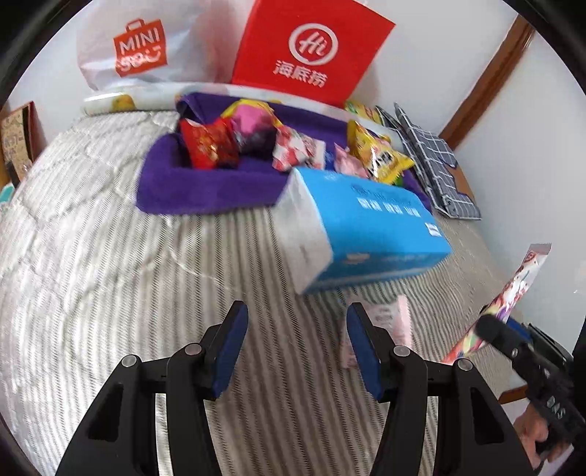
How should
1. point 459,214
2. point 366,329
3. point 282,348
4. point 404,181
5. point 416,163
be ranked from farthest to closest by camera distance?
point 416,163 → point 459,214 → point 404,181 → point 282,348 → point 366,329

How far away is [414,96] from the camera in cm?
47.4

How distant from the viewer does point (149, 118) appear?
9.36 inches

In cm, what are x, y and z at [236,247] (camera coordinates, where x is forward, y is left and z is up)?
(17.3, 4.8, 0.1)

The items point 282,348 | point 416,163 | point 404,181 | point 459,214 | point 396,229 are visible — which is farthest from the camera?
point 416,163

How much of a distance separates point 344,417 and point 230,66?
571 millimetres

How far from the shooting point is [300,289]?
164 millimetres

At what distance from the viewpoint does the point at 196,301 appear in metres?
0.137

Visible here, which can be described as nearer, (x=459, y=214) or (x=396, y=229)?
(x=396, y=229)

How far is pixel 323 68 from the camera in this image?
0.307m

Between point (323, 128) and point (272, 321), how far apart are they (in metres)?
0.333

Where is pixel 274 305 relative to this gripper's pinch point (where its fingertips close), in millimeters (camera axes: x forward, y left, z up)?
(26, 16, -5)

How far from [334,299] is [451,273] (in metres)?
0.216

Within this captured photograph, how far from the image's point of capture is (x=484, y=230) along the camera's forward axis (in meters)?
0.518

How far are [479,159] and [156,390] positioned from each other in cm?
84.9

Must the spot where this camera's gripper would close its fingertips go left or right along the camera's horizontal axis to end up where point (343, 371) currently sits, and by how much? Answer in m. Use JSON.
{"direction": "right", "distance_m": 0.034}

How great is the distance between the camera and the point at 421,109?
51.3 cm

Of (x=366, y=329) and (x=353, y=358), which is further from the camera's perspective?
(x=353, y=358)

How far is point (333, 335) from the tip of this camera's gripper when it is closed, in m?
0.049

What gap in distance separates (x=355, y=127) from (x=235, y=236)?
0.603 ft

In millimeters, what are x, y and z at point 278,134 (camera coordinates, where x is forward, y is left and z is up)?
(207, 19, 115)

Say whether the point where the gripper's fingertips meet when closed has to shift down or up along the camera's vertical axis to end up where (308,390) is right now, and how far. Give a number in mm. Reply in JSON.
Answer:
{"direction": "down", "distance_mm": 58}

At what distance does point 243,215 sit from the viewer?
0.195 metres

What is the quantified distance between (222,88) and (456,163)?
63.8 cm

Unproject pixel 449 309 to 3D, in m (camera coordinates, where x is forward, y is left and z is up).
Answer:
(0.222, -0.185, -0.073)

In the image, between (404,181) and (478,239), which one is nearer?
(404,181)

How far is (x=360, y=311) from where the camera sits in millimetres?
104
